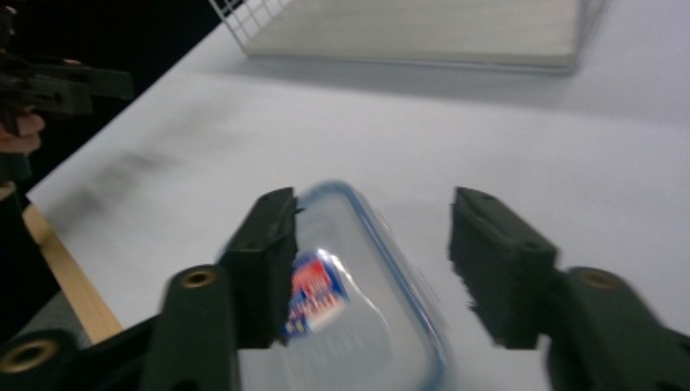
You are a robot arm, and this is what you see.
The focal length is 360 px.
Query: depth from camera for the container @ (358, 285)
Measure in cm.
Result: The container @ (358, 285) has a depth from the camera of 15.9 cm.
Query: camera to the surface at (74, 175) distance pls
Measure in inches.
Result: The range from the camera to the surface at (74, 175) is 18.3 in.
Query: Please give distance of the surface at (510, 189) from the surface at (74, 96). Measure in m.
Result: The distance from the surface at (510, 189) to the surface at (74, 96) is 0.324 m.
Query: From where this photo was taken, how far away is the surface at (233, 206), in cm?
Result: The surface at (233, 206) sits 30.8 cm from the camera.
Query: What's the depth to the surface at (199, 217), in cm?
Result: From where the picture was taken, the surface at (199, 217) is about 31.7 cm away.
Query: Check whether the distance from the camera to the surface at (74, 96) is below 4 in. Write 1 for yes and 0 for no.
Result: 0
